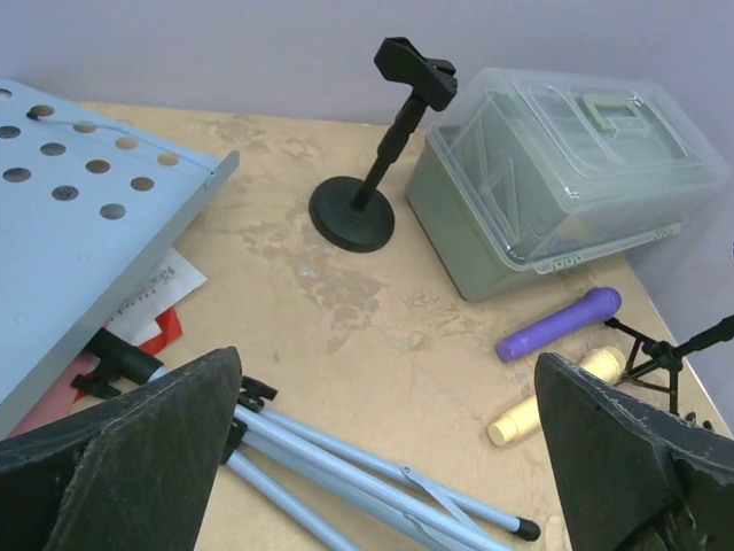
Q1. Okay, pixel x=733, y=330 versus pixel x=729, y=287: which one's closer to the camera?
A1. Pixel x=733, y=330.

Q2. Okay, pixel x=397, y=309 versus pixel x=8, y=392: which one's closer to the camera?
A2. Pixel x=8, y=392.

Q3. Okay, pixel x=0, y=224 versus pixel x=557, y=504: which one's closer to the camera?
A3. Pixel x=0, y=224.

